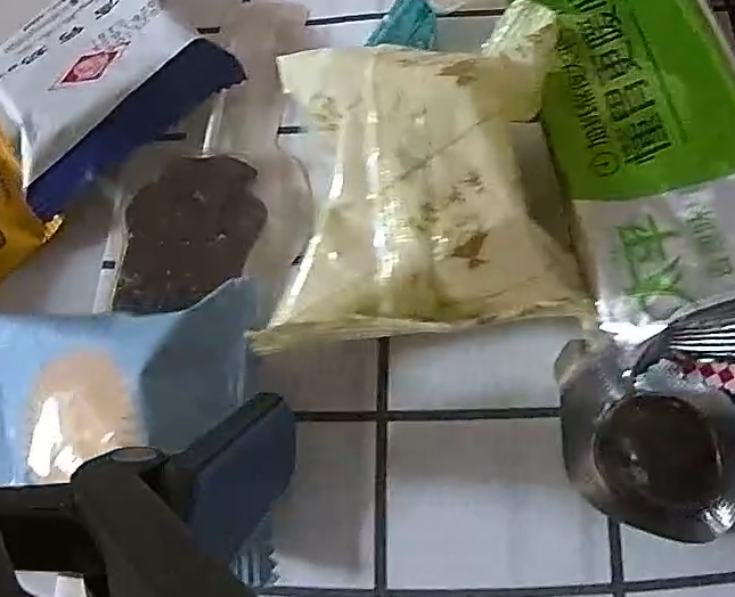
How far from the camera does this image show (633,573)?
15.9cm

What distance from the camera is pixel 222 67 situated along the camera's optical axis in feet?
0.707

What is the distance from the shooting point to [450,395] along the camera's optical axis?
0.600ft

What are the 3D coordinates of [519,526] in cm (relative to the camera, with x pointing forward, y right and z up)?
(16.8, 3.0, -4.7)

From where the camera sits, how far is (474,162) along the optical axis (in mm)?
161

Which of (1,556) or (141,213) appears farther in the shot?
(141,213)

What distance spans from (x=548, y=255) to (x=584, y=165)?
0.090ft

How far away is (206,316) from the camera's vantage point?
17.0cm

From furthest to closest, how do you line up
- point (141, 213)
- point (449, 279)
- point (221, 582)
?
point (141, 213) → point (449, 279) → point (221, 582)

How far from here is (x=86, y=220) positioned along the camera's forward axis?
219mm

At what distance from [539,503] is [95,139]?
13.8 cm

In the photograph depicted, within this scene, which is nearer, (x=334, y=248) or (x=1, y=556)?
(x=1, y=556)

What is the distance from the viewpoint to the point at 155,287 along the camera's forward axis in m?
0.198

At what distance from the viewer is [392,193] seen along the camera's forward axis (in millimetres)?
164

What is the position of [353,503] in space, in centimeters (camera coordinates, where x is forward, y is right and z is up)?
(17.6, -0.4, -4.3)

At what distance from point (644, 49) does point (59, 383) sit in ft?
0.479

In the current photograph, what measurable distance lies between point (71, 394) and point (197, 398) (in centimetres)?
2.9

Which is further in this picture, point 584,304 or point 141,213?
point 141,213

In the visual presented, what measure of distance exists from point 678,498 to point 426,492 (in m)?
0.052

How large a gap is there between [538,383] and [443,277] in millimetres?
35

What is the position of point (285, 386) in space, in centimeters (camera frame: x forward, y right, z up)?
(19.0, -1.9, -2.0)

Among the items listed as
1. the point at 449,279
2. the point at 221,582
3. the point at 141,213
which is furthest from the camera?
the point at 141,213

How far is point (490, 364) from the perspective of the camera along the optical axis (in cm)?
18.4
